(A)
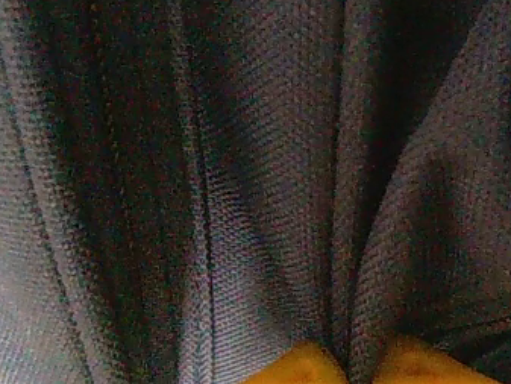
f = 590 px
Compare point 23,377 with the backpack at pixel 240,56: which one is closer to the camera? the backpack at pixel 240,56
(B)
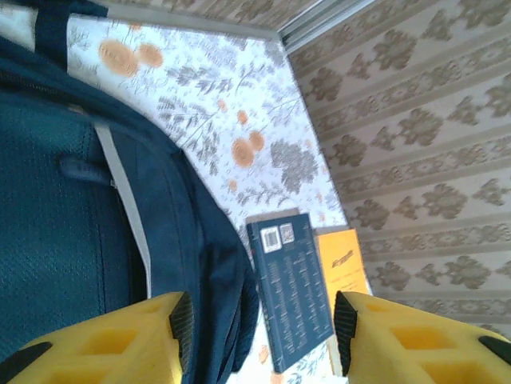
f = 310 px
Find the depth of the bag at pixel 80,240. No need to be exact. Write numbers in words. one hundred ninety-three millimetres
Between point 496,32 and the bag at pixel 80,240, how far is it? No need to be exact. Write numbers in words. five hundred ninety-one millimetres
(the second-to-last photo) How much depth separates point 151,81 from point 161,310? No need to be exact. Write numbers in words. twenty-one millimetres
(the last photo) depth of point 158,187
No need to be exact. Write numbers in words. two hundred thirty-nine millimetres
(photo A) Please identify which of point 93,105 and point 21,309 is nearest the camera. point 93,105
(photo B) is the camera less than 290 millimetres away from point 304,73 no
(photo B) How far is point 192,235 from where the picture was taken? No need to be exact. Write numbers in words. two hundred sixty millimetres
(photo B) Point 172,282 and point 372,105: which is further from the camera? point 372,105
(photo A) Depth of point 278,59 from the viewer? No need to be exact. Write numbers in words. seventy-five millimetres
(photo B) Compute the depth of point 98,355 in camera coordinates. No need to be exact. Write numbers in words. sixty millimetres
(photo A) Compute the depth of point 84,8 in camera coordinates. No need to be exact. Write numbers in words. seventy-five millimetres
